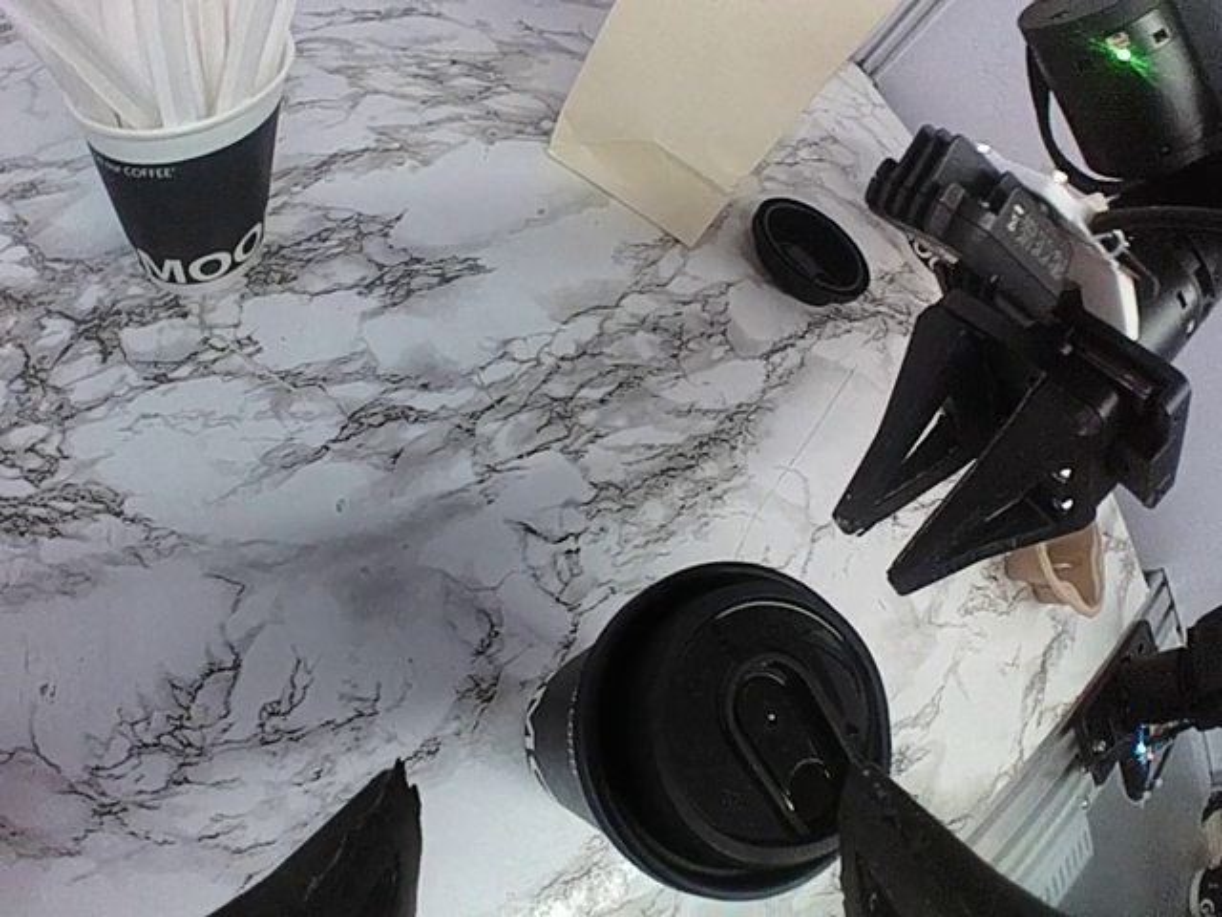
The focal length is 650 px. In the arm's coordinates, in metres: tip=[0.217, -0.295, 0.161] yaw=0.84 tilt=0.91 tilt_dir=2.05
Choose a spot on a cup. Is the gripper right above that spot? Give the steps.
Cup: at (707, 730)
Where the gripper would land: (461, 760)
Gap right in the picture ≈ 0.034 m
Gap up in the picture ≈ 0.012 m
Picture right, in the arm's axes = (cos(yaw), sin(yaw)) = (cos(0.84), sin(0.84)) = (0.667, 0.745)
Picture up, in the arm's axes = (-sin(yaw), cos(yaw)) = (-0.745, 0.667)
Move = gap right * picture right + gap up * picture up = 0.034 * (0.667, 0.745) + 0.012 * (-0.745, 0.667) = (0.014, 0.033) m
New position = tip + move = (0.217, -0.295) + (0.014, 0.033) = (0.231, -0.262) m
Length of the move = sqrt(0.014^2 + 0.033^2) = 0.036 m
Lined up (within 0.02 m)? 0.036 >= 0.02, so no
